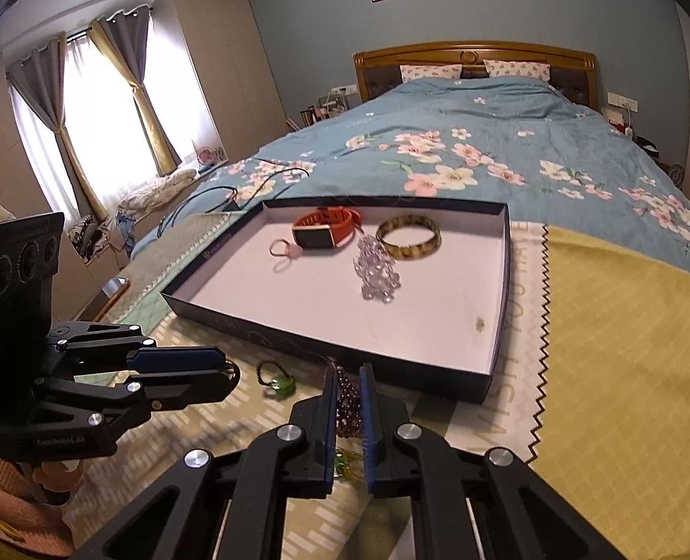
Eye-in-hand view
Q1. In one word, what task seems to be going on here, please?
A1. Sorting

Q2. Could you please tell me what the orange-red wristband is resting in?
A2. The shallow tray

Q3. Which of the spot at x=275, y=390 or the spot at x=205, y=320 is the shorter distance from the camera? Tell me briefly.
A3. Closer: the spot at x=275, y=390

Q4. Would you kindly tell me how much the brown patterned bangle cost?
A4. I can't tell from the photo

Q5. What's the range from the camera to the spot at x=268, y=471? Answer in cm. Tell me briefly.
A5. 6.0 centimetres, roughly.

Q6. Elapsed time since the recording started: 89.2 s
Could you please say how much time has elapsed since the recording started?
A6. 89.2 s

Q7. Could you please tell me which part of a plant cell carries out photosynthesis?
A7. The chloroplast

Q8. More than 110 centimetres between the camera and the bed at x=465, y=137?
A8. no

